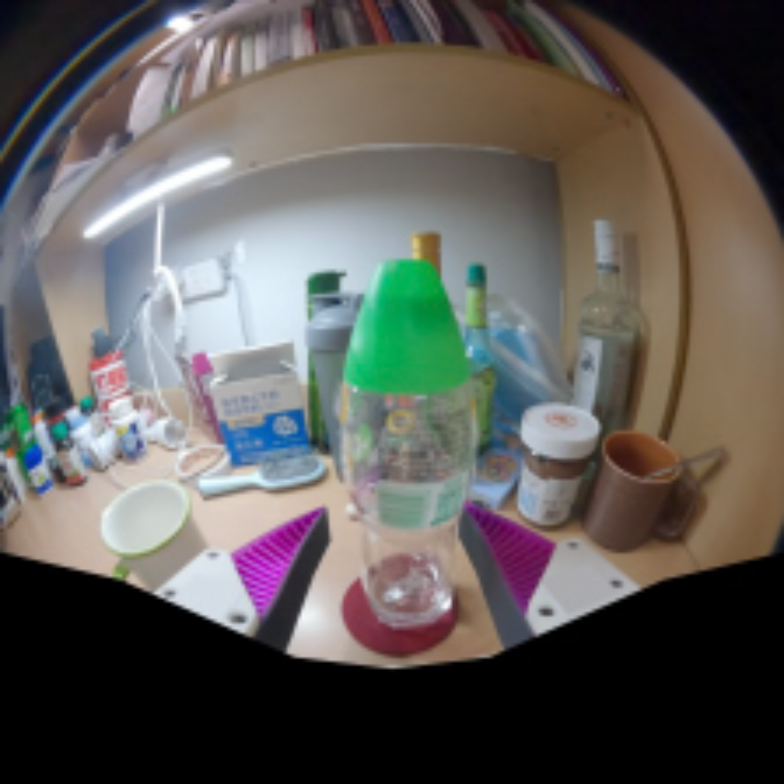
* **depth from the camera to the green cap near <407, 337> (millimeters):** 110
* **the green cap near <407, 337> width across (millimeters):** 40
